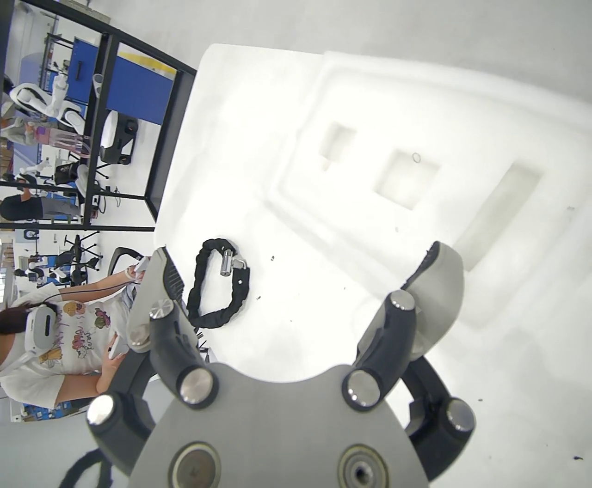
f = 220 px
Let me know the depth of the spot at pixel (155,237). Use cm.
69 centimetres
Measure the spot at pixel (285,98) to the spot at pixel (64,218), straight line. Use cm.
488 centimetres
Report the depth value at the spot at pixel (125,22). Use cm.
292 centimetres
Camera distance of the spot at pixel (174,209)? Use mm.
609 millimetres
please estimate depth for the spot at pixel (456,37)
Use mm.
628 millimetres
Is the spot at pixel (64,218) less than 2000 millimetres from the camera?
no
